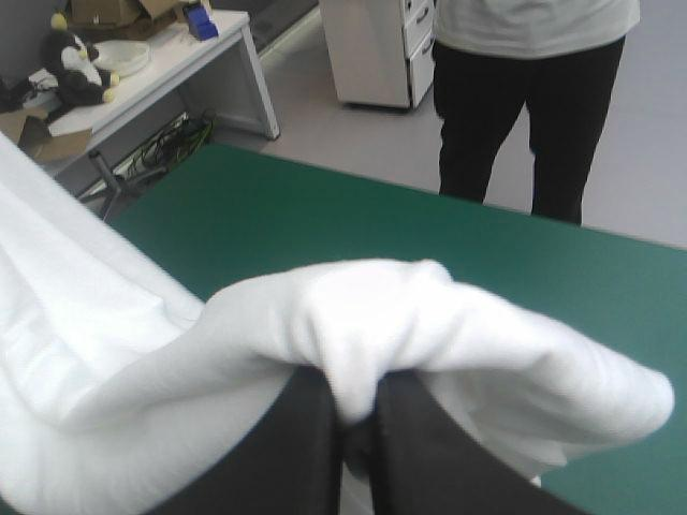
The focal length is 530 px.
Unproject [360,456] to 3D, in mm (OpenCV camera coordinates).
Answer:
(3, 42, 101)

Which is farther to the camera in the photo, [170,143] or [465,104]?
[170,143]

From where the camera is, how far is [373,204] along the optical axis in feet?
2.82

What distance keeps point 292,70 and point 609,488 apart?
268.5 centimetres

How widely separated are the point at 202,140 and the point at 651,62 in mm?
2021

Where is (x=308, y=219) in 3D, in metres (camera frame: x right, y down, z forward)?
(-0.055, -0.021, 0.856)

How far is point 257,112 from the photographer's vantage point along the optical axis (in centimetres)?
238.0

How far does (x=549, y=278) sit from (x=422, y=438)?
0.67 metres

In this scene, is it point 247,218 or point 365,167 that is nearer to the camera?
point 247,218

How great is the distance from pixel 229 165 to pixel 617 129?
1.67 meters

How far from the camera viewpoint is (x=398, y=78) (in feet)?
7.36

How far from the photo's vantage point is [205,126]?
2.47 metres

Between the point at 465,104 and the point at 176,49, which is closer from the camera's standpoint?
the point at 465,104

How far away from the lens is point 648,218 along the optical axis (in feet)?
5.60

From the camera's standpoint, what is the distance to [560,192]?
144.4 centimetres

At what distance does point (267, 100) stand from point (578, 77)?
146.9cm

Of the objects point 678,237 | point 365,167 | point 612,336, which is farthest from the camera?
point 365,167

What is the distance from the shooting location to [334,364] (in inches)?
3.74

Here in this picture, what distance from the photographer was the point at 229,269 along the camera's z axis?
31.55 inches

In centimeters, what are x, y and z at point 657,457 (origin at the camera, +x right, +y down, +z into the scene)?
(31.0, 22.2, 52.6)

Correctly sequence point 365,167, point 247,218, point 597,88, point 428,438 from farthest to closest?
point 365,167 > point 597,88 > point 247,218 > point 428,438

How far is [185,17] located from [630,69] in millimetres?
1890

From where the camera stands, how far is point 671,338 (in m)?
0.61
